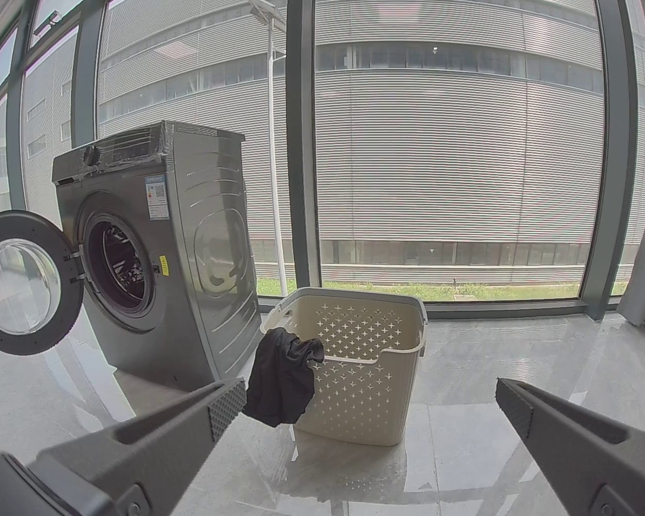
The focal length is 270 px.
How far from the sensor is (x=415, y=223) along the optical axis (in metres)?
1.13

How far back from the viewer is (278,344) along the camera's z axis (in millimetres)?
553

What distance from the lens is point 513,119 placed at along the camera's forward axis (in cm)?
87.2

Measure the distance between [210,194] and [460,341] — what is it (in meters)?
1.08

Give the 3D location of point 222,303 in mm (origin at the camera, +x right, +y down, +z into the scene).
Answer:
(-325, 148, 851)

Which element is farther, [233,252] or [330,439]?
[233,252]

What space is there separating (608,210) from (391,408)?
132.6 cm

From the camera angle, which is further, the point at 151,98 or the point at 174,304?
the point at 151,98

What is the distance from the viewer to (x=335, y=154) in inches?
43.50

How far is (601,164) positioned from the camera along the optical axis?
0.81 metres

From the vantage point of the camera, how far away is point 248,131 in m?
1.16

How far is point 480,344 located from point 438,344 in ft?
0.59

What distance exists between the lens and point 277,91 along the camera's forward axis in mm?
1067

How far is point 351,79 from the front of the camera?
3.213 feet

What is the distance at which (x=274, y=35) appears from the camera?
0.99m

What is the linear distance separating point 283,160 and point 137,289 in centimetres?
78.6

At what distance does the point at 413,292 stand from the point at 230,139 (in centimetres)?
103.1

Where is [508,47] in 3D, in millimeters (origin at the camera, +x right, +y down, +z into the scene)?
(759, -905, 763)

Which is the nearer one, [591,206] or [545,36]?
[545,36]

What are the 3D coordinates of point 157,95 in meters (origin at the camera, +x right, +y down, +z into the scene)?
(-0.933, -0.859, 1.217)

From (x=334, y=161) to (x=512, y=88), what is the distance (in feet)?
2.79
